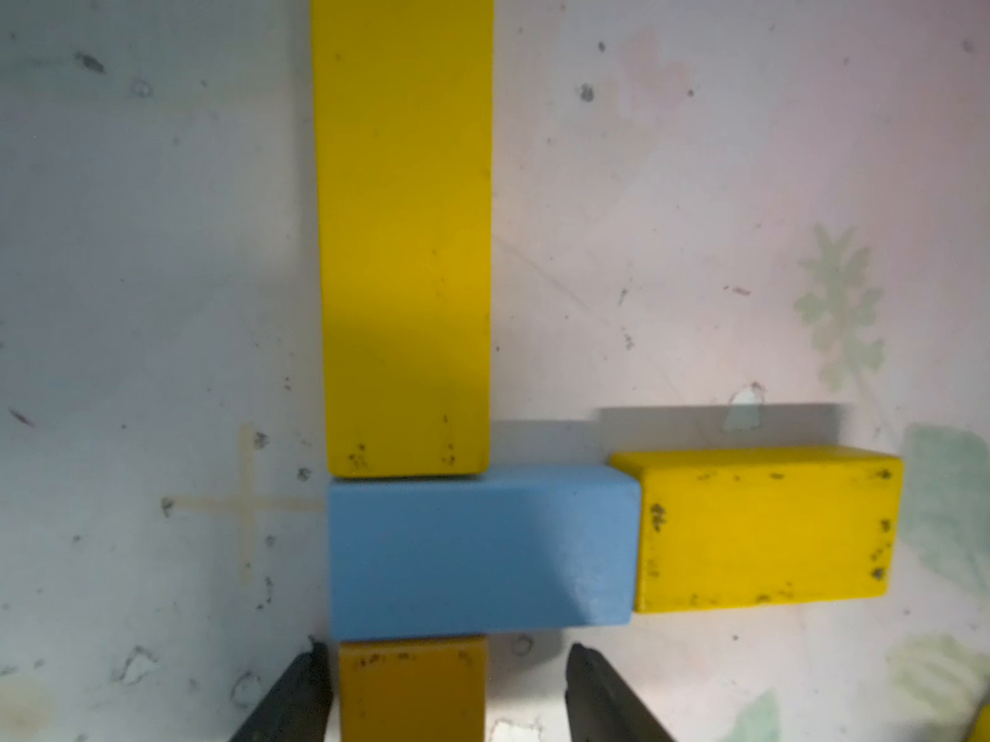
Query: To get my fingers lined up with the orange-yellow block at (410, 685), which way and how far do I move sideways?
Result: 7 mm to the left
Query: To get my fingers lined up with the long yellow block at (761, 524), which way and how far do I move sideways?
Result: 63 mm to the right
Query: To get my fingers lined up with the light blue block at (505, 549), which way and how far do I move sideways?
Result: 10 mm to the right
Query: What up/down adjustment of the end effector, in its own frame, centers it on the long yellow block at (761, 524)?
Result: 30 mm up
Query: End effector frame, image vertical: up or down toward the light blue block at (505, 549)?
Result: up
